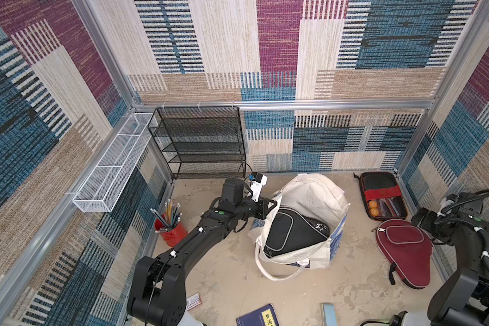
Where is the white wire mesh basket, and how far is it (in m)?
(103, 189), 0.720 m
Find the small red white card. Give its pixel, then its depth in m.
(196, 301), 0.835 m
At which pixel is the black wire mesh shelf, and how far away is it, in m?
(193, 143), 1.113 m
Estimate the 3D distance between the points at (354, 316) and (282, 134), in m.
0.78
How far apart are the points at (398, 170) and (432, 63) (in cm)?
51.8
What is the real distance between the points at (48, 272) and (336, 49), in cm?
105.7
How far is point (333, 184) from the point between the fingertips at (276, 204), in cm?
21.5
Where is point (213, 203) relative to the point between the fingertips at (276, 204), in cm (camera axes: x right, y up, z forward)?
-18.1, 0.6, -15.5
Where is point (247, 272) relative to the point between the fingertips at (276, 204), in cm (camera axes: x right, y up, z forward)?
-11.0, -26.2, 6.6
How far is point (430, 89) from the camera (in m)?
0.94
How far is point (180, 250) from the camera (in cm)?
50.6
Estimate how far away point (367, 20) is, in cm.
75.0
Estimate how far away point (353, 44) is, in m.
0.81
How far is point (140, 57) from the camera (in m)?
0.82
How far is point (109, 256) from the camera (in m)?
0.82
